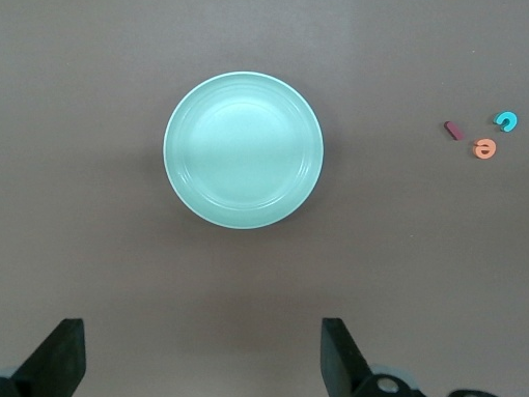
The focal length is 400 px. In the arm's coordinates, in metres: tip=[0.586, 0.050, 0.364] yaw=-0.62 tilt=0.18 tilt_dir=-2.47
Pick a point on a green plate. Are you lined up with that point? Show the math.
Green plate: pixel (244, 151)
Where the gripper would land: (235, 150)
Error right in the image ≈ 0.011 m
Error up in the image ≈ -0.002 m
Image right, in the arm's axes = (cos(yaw), sin(yaw)) = (cos(-0.62), sin(-0.62)) = (0.814, -0.581)
Image up, in the arm's axes = (-sin(yaw), cos(yaw)) = (0.581, 0.814)
Move = error right × image right + error up × image up = 0.011 × (0.814, -0.581) + (-0.002) × (0.581, 0.814) = (0.008, -0.008) m
Target = tip + move = (0.586, 0.050) + (0.008, -0.008) = (0.594, 0.042) m
Distance to move = √(0.008² + (-0.008)²) = 0.011 m
Lined up (within 0.02 m)? 0.011 < 0.02, so yes
